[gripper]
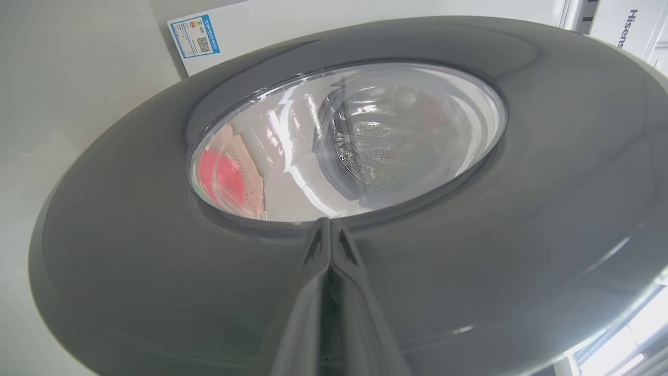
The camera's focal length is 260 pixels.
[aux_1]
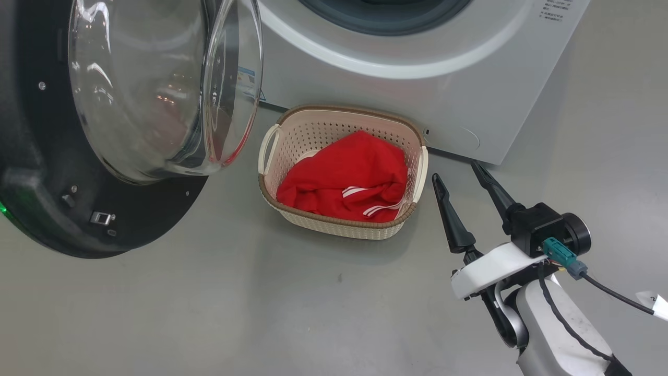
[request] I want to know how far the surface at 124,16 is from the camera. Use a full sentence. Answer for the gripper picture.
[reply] The distance from the camera to the surface at 124,16 is 41.8 cm.
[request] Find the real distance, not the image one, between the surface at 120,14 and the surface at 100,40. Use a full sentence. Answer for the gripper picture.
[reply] Going straight from the surface at 120,14 to the surface at 100,40 covers 5.7 cm.
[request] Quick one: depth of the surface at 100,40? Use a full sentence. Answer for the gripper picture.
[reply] The range from the camera to the surface at 100,40 is 41.8 cm.
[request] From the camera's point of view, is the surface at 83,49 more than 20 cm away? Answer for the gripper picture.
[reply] Yes
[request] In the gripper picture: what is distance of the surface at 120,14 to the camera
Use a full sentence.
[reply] From where the picture was taken, the surface at 120,14 is about 41.8 cm away.
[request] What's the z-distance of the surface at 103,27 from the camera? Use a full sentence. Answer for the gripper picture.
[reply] Relative to the camera, the surface at 103,27 sits at a depth of 41.9 cm.
